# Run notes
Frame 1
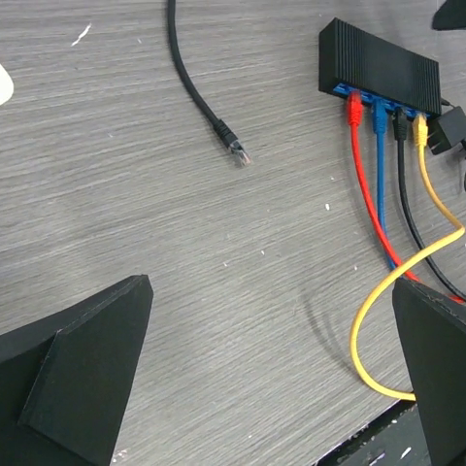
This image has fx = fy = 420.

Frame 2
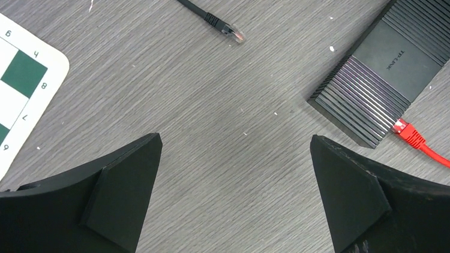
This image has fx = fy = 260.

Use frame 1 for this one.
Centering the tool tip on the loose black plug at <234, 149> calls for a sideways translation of 3.2 centimeters to the left.
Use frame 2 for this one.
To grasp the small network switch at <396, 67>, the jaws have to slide right.
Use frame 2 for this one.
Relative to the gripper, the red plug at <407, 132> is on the right.
